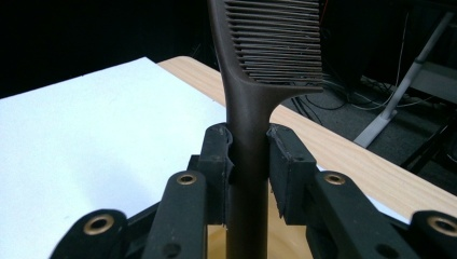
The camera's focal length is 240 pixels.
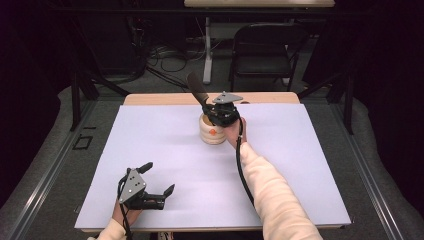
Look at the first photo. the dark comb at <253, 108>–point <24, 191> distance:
262 mm.
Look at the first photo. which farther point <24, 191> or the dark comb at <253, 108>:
Point <24, 191>.
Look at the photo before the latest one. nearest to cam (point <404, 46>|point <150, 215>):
Point <150, 215>.
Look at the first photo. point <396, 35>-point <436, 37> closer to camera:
Point <436, 37>.
